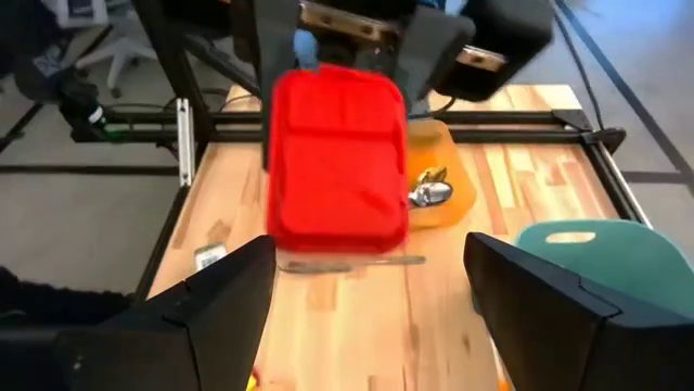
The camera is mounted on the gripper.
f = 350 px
1. Tell me the distance between the camera and the surface at (192, 281). (in mm)
74 mm
2. Tell me the distance between the camera and the surface at (409, 371). (in mm)
434 mm
3. Please tell me whether the surface at (209, 28) or the surface at (369, 312) is farther from the camera.
The surface at (369, 312)
4. Which of the surface at (574, 205) and the surface at (82, 136) is at the front, depth-wise?
The surface at (574, 205)
5. Find the depth of the surface at (63, 128). (in mm)
2056 mm
6. How much distance lies between the surface at (409, 371) and the surface at (63, 128), point to point? (in mm)
2454 mm
7. How far do you reckon the surface at (192, 281) is from the surface at (369, 312)? (in mm)
437 mm
